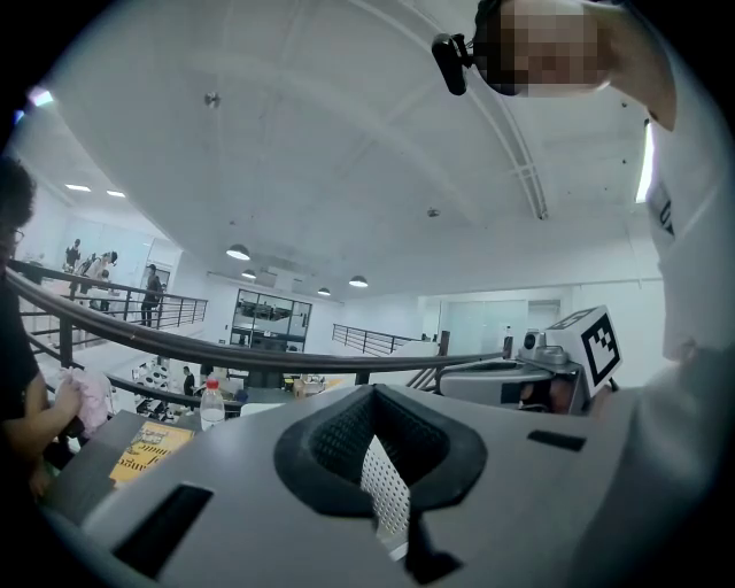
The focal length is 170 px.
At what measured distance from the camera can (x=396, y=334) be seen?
4732 millimetres

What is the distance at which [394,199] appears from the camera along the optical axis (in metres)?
2.808

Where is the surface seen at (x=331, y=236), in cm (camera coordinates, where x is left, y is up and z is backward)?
(91.0, 147.2, -402.6)

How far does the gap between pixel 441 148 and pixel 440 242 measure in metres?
2.157

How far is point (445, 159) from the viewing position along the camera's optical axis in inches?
75.84

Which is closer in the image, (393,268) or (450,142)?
(450,142)

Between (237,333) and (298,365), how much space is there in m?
6.471

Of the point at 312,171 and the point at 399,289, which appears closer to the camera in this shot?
the point at 312,171

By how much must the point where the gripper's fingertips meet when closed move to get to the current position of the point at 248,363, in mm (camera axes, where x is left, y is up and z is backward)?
(433, -184, -410)

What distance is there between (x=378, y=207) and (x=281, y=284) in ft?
13.888

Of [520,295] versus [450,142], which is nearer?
[450,142]

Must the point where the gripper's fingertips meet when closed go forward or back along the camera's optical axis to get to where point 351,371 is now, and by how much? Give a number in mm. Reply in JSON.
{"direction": "forward", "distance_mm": 647}

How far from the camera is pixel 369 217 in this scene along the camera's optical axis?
331.9cm

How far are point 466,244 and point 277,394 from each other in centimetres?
700.4

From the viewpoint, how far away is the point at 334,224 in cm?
361.5

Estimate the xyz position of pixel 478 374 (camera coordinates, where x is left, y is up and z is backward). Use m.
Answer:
(-0.098, -0.071, -0.133)

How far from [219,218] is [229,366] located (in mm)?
4622

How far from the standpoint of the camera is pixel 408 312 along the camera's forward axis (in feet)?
15.387

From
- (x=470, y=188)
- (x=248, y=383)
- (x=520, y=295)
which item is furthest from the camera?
(x=248, y=383)

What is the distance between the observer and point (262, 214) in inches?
127.92

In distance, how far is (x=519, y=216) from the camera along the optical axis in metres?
2.507

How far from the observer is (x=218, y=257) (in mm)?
4528

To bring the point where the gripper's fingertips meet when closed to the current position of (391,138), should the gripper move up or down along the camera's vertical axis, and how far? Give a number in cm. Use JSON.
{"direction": "up", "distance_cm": 211.3}

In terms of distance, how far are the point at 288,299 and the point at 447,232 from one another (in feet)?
18.270

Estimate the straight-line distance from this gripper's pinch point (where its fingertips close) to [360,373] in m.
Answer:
0.747

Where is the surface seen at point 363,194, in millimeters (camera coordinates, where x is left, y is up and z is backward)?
(94, 1791, -2783)

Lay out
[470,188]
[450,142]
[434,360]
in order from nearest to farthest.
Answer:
[434,360], [450,142], [470,188]
